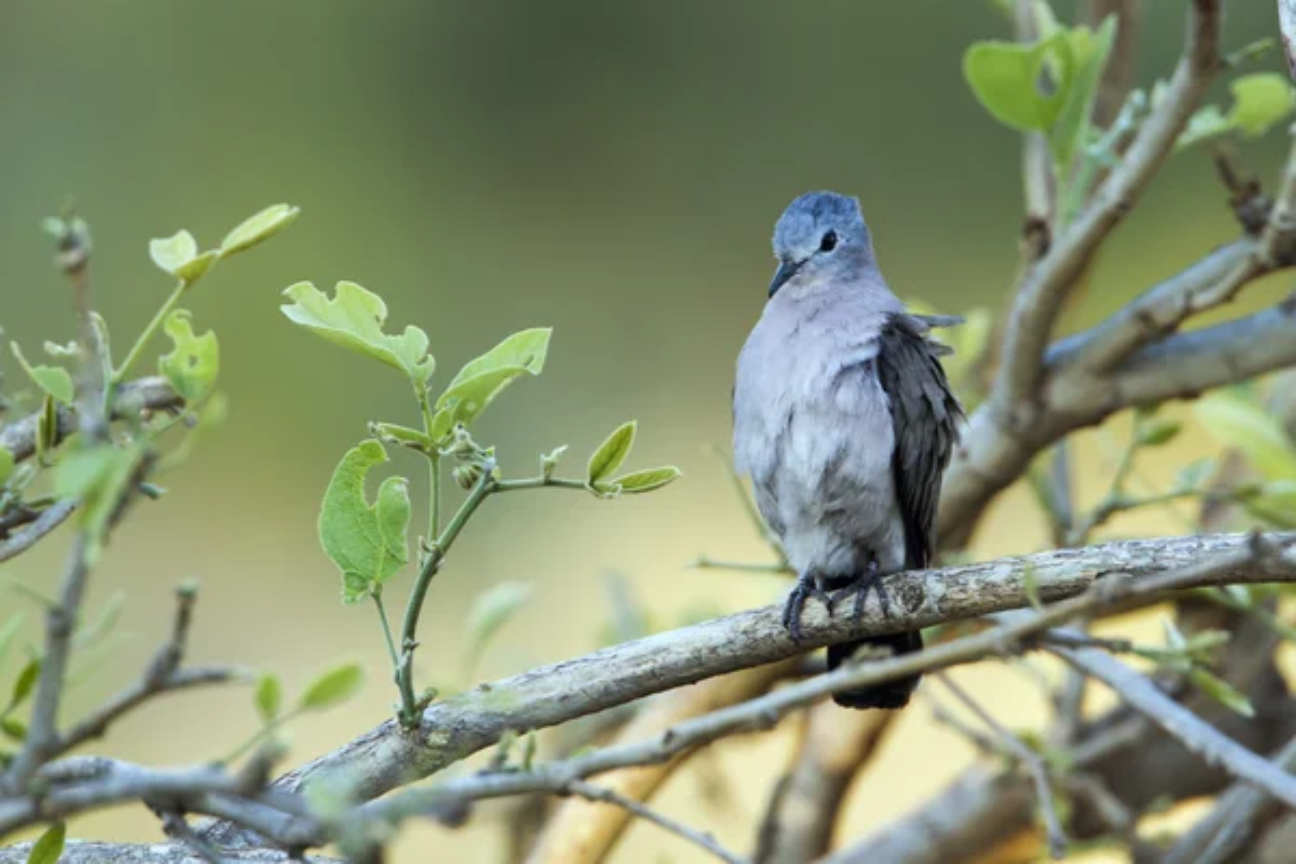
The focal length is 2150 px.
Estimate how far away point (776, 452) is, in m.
0.763
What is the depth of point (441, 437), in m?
0.549
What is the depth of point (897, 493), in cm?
75.5
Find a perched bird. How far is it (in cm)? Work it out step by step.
Location: (843, 422)
Endpoints: (821, 193), (873, 707)
Apparent size = √((873 - 821)² + (707 - 193)²) = 517 px
Actual size ≈ 18.2 cm
Depth = focal length × actual size / apparent size = 2150 × 18.2 / 517 = 75.7 cm
